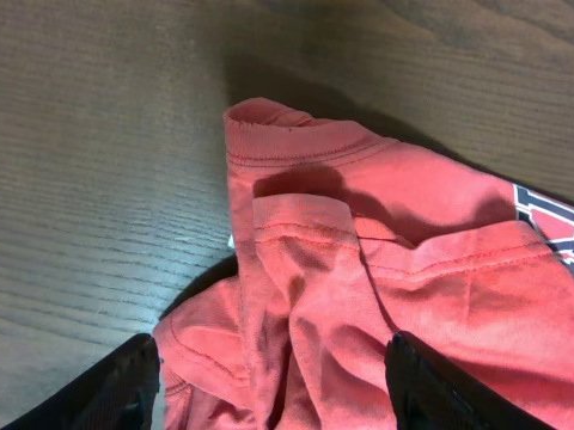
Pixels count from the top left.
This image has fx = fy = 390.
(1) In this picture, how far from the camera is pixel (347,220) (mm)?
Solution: 185 mm
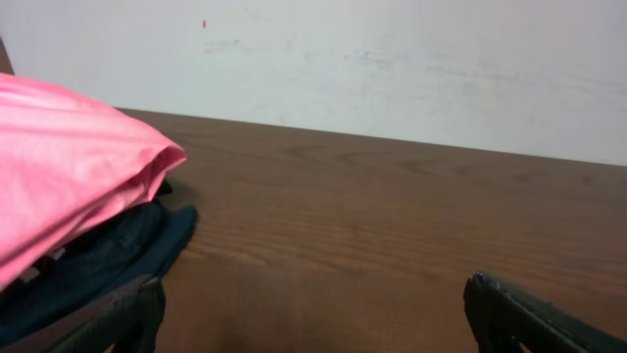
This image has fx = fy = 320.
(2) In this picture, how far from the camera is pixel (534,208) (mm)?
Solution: 471 mm
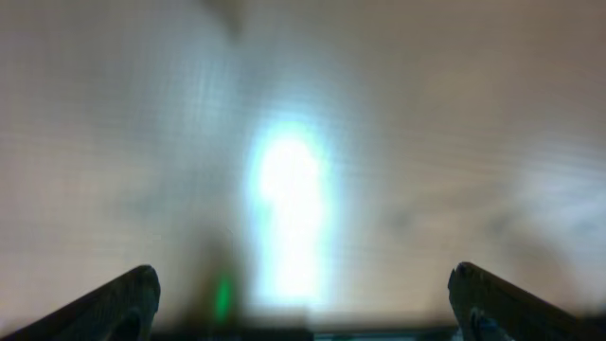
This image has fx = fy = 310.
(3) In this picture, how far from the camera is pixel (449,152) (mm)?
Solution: 223 mm
